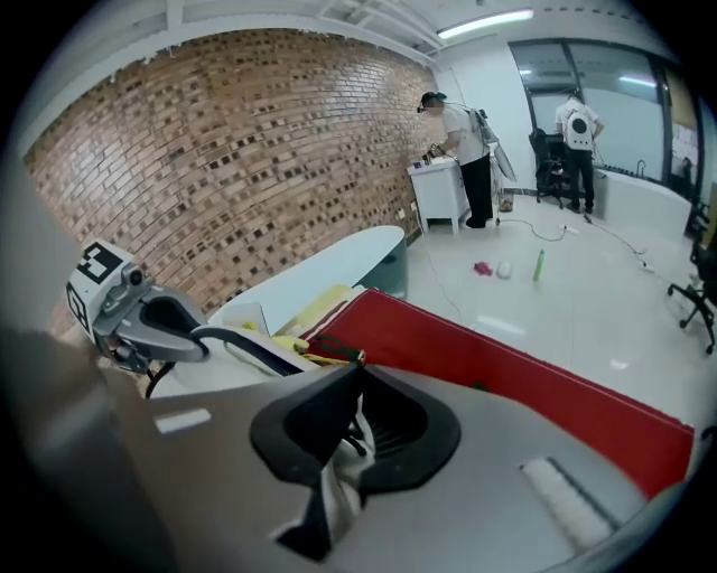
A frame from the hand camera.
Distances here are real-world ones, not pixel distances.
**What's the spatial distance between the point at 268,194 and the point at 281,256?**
Best guess: 414 millimeters.

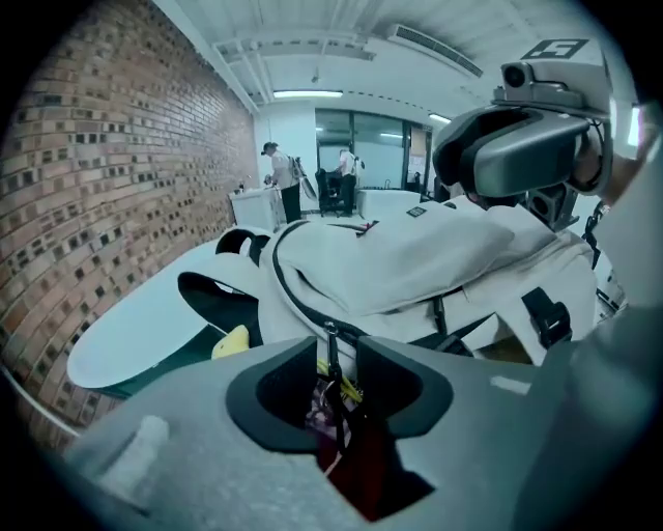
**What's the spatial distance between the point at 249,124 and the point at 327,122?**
Best guess: 1813 millimeters.

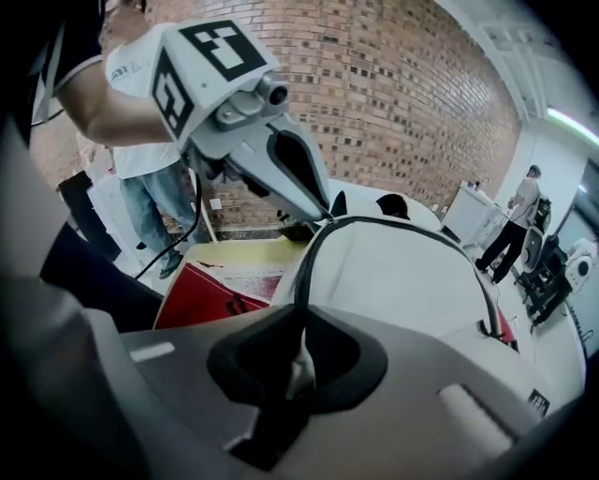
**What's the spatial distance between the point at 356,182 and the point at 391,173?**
Best guess: 344 millimeters.

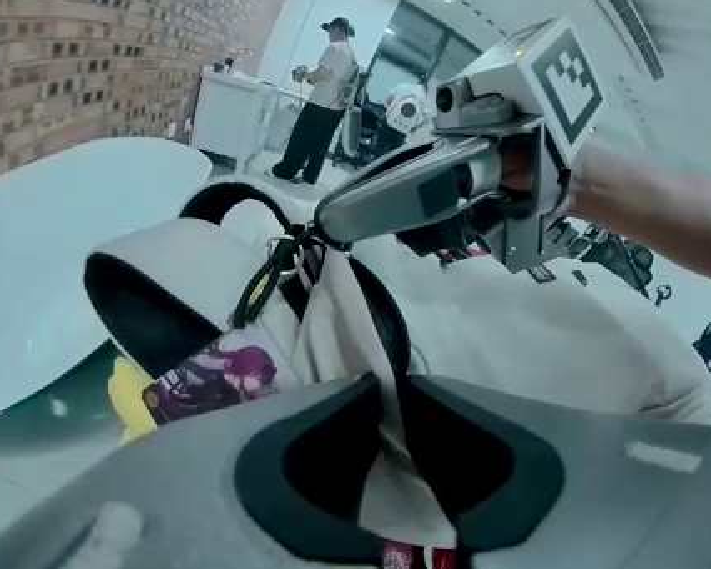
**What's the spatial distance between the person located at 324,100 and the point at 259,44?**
Best guess: 1495 millimeters.

